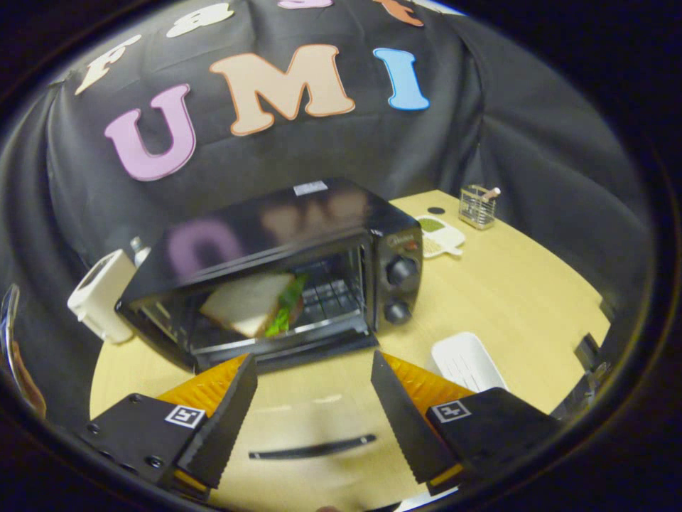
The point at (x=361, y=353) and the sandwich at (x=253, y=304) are 17 centimetres apart.
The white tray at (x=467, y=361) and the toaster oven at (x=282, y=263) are 26 centimetres apart.
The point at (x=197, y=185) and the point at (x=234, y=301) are 51 centimetres apart.
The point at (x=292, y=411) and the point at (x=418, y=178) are 84 centimetres apart.
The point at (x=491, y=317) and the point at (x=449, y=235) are 27 centimetres apart.
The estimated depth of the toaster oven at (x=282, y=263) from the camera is 20 centimetres.
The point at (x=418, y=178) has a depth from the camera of 77 centimetres.
